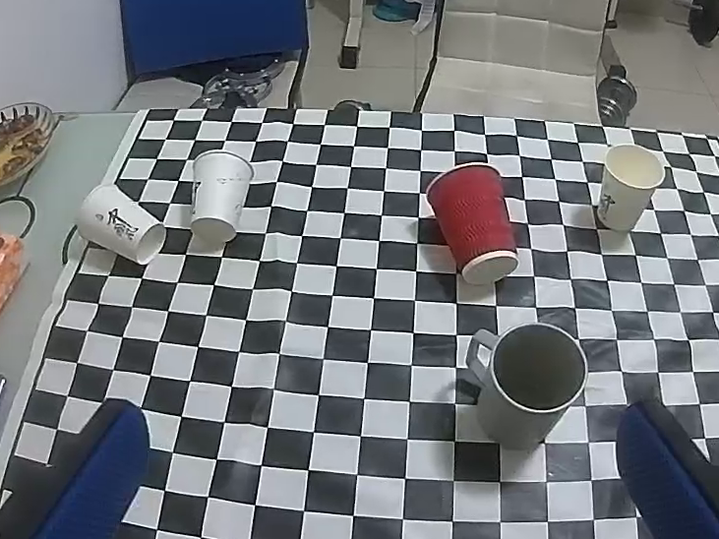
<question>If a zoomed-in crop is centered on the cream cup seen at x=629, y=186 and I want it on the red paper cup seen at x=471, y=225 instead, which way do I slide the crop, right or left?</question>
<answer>Left.</answer>
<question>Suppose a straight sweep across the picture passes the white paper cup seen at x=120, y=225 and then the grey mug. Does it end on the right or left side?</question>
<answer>Right.</answer>
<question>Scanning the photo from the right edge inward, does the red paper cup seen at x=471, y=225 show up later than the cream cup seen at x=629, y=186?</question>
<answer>Yes.</answer>
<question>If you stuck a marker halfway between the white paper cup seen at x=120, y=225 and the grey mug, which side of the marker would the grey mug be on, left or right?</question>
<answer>Right.</answer>
